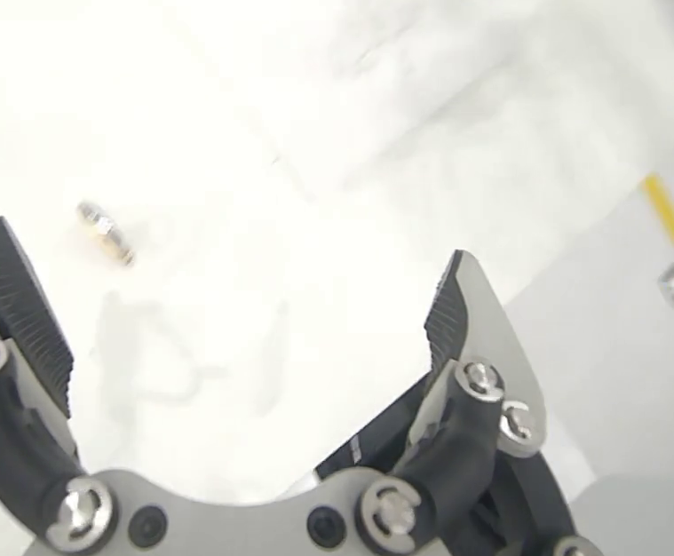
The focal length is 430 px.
Pixel (x=590, y=266) or pixel (x=346, y=257), farther from camera?
(A) pixel (x=346, y=257)
(B) pixel (x=590, y=266)
B
Pixel (x=451, y=427) or pixel (x=328, y=345): which one is nearer the camera?
(A) pixel (x=451, y=427)
(B) pixel (x=328, y=345)
A
Depth comparison between pixel (x=605, y=382) and pixel (x=524, y=504): which is farther?
(A) pixel (x=524, y=504)
(B) pixel (x=605, y=382)
B
Where along the depth axis is pixel (x=348, y=394), counting from the camera?
(A) 553 mm
(B) 340 mm
B
From pixel (x=348, y=394), how far is pixel (x=590, y=266)?
(A) 1257 mm
(B) 750 mm
A
